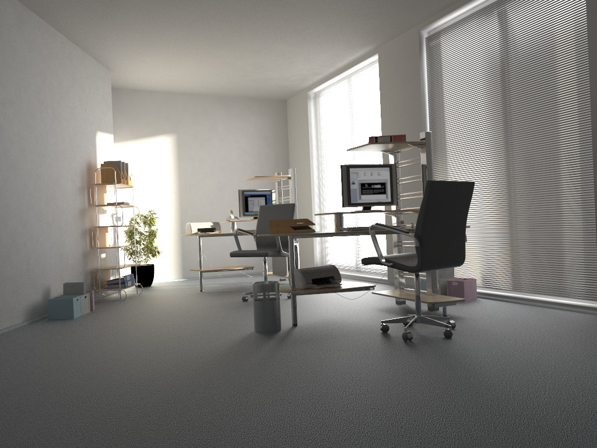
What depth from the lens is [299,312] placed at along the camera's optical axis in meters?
4.72

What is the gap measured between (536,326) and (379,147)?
1.96 m

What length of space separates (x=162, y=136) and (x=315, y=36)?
323cm

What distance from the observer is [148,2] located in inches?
195

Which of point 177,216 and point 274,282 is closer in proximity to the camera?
point 274,282

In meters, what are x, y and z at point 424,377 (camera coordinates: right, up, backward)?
(0.64, -0.78, -2.61)

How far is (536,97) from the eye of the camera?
14.9 feet

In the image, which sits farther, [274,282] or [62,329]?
[62,329]

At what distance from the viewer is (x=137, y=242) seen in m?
7.37

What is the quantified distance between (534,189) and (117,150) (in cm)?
588

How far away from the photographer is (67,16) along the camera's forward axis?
5.19 meters

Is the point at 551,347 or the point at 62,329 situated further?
the point at 62,329

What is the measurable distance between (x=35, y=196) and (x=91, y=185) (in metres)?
1.31

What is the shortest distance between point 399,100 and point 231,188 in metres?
3.47

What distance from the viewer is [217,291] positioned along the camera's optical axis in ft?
21.5

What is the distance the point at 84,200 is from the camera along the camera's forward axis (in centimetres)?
605

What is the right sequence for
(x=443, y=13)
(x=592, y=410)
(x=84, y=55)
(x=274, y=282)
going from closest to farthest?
(x=592, y=410) < (x=274, y=282) < (x=443, y=13) < (x=84, y=55)

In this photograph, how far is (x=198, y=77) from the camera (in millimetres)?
7474

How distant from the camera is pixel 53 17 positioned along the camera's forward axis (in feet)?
17.1

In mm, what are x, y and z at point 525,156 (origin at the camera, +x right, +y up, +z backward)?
(2051, 613, -4670)

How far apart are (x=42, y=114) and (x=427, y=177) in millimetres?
3800

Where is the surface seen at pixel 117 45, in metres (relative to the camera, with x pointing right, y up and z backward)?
(-2.12, 2.09, -6.06)

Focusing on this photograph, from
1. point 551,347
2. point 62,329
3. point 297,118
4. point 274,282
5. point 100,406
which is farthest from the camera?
point 297,118
